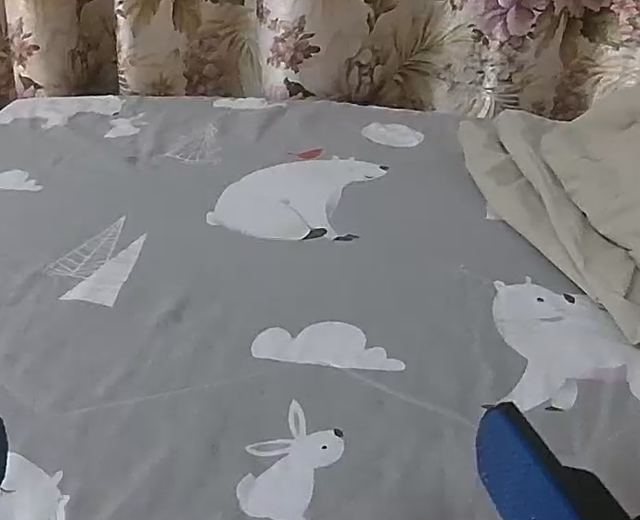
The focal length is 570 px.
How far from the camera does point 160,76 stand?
627 mm

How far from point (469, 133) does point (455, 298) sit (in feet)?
0.65

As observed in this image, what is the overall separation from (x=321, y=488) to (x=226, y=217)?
0.23 metres

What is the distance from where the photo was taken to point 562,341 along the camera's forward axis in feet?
1.05

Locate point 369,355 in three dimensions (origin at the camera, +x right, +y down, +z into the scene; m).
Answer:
(0.027, 0.051, 0.304)

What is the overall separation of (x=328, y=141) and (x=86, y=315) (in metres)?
0.29

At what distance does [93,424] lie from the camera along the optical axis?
0.25 m

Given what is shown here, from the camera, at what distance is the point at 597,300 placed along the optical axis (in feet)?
1.13

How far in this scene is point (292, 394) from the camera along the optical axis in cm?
27.7

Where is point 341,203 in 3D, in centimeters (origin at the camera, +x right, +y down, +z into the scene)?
(1.7, -4.3, 43.3)

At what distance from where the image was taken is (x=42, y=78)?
0.60 m

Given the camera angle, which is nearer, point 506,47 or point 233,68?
point 506,47

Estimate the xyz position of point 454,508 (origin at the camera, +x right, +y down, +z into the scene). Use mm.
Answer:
(61, 107, 228)

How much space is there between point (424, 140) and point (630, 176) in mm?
218

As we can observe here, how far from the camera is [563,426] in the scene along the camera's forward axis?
26.7 cm

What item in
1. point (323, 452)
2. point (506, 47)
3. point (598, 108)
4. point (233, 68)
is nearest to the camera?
point (323, 452)

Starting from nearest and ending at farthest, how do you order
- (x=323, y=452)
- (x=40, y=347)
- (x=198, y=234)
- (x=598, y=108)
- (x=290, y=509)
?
(x=290, y=509) → (x=323, y=452) → (x=40, y=347) → (x=198, y=234) → (x=598, y=108)

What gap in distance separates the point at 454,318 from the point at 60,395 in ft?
0.73

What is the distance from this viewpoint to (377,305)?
13.29 inches

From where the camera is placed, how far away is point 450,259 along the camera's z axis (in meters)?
0.38

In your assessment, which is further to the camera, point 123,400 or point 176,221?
point 176,221

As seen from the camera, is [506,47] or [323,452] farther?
[506,47]

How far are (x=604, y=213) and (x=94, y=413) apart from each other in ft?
1.14
